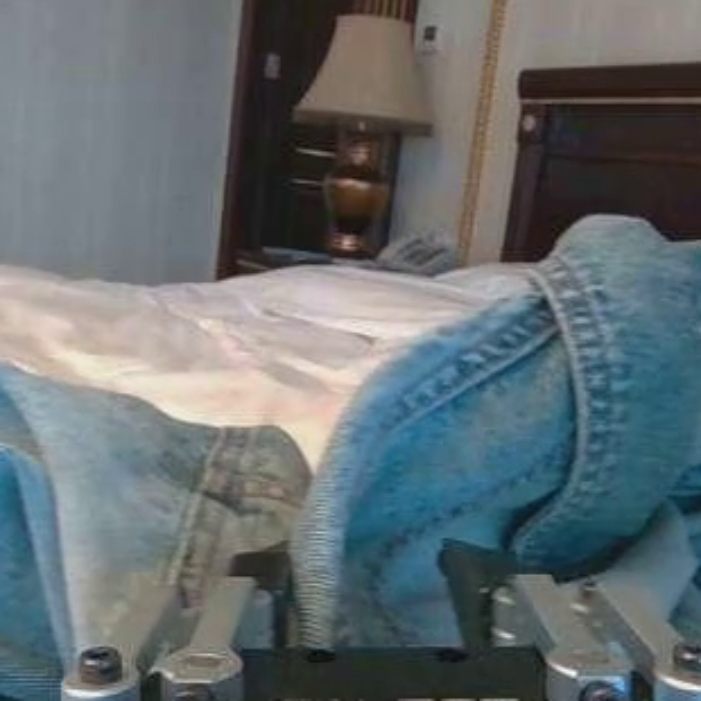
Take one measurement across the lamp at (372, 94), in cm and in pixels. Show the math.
True size ≈ 56.9 cm
Endpoints: (325, 198), (406, 23)
Size in pixels = √((406 − 325)² + (198 − 23)²) = 193 px
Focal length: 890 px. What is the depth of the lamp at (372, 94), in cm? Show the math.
Distance = focal length × true size ÷ size in pixels = 890 × 56.9 ÷ 193 = 262.4 cm
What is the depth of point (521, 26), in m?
2.535
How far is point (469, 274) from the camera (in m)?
2.111
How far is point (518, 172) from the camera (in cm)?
245.8
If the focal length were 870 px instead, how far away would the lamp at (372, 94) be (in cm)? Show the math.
Distance = focal length × true size ÷ size in pixels = 870 × 56.9 ÷ 193 = 256.5 cm
